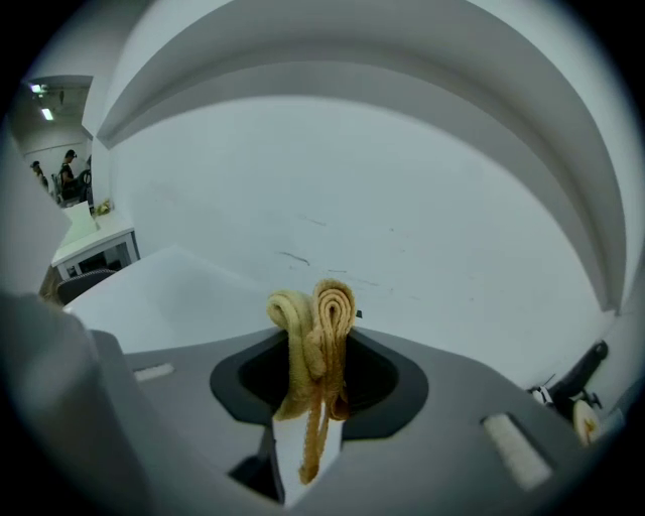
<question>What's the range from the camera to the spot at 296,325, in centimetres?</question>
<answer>Approx. 8.5 cm</answer>
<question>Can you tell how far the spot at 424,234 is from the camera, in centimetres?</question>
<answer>Approx. 26.8 cm</answer>
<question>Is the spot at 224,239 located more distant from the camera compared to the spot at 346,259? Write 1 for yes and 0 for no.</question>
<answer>1</answer>
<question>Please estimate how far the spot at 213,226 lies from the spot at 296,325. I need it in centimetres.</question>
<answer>Approx. 44.7 cm</answer>
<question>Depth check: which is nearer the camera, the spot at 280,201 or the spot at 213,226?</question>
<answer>The spot at 280,201</answer>
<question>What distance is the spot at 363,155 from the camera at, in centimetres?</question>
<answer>Approx. 24.7 cm</answer>
